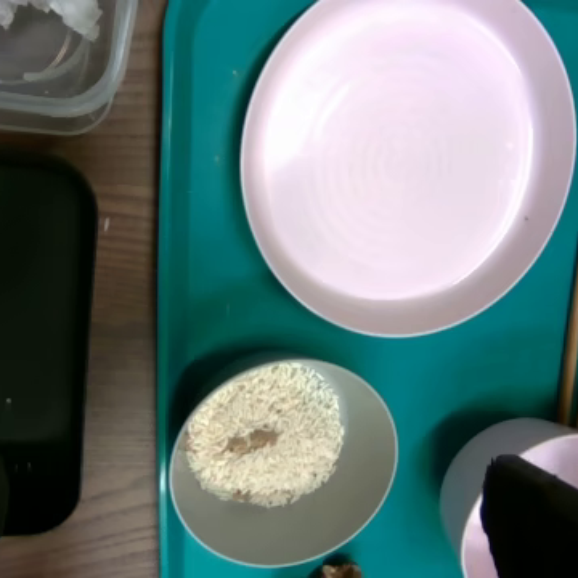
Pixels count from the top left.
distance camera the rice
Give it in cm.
29.1
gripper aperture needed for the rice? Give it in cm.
9.2
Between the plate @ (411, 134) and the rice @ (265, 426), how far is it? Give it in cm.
17.8
